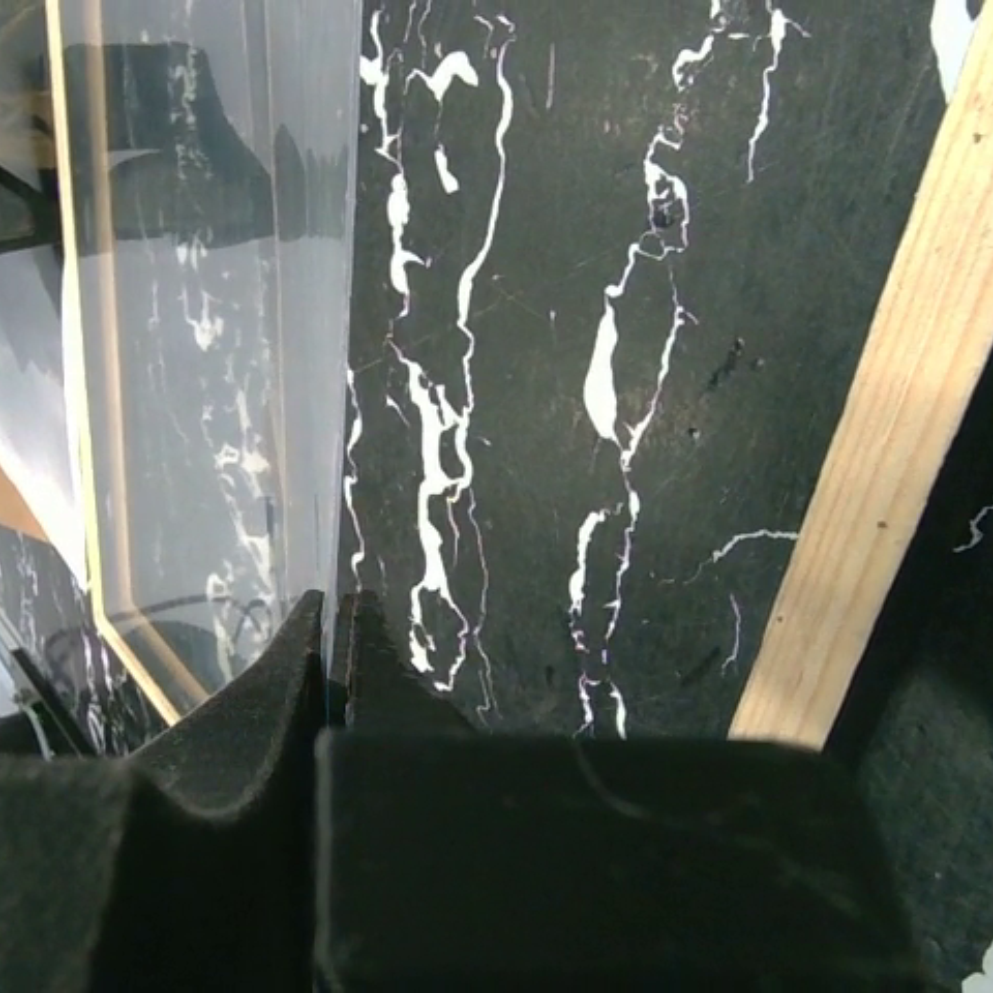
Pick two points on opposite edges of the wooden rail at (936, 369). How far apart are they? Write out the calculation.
True size ≈ 1.4 cm
Edges: (868, 341), (975, 385)
Apparent size = √((975 − 868)² + (385 − 341)²) = 116 px
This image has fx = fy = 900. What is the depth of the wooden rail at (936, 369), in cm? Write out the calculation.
Depth = focal length × true size ÷ apparent size = 900 × 1.4 ÷ 116 = 10.9 cm
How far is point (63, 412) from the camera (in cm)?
47.0
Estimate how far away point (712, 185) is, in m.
0.155
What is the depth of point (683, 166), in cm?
15.8
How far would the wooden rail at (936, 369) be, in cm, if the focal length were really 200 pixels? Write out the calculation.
Depth = focal length × true size ÷ apparent size = 200 × 1.4 ÷ 116 = 2.4 cm
